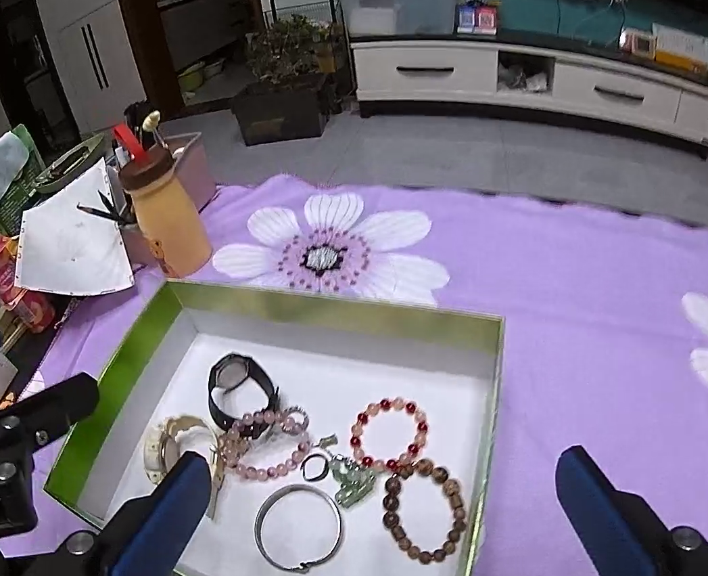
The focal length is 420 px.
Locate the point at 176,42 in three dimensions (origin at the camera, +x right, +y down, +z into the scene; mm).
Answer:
(-1332, -1843, 2502)

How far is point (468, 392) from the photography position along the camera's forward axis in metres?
0.30

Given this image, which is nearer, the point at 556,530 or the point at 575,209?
the point at 556,530

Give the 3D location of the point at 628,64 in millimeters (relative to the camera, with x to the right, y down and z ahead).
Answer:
(1100, -976, 1269)

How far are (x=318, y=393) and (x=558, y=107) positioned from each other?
1738mm

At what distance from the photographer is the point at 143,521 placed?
7.5 centimetres

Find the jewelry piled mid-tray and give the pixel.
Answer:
(481, 409)

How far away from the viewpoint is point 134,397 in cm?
30.2

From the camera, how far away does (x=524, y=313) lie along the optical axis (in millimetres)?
352

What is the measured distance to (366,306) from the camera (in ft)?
0.94

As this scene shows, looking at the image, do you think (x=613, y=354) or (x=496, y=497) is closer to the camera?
(x=496, y=497)

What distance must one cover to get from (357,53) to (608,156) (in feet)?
3.71

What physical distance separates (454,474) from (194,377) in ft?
0.78

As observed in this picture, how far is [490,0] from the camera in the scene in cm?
151.1

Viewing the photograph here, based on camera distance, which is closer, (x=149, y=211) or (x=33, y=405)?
(x=33, y=405)

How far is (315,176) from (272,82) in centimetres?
67.3

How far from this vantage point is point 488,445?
0.20 meters

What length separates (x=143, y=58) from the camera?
2.08m
